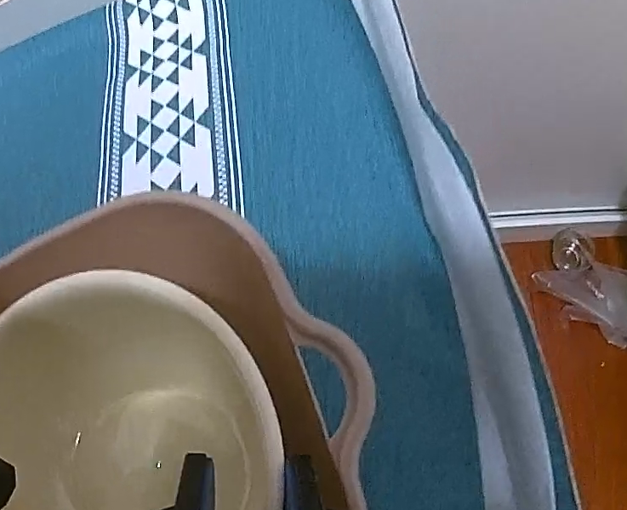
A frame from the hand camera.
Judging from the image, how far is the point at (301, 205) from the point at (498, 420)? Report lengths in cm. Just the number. 11.1
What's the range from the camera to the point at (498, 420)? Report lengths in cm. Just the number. 16.2
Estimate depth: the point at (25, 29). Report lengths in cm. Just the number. 28.3
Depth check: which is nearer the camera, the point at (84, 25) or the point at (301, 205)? point at (301, 205)
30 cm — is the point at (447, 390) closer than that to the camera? yes
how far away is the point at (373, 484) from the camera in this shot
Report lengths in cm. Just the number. 16.7
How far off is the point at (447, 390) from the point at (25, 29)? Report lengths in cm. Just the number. 32.2
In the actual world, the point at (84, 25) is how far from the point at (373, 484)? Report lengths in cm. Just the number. 30.0
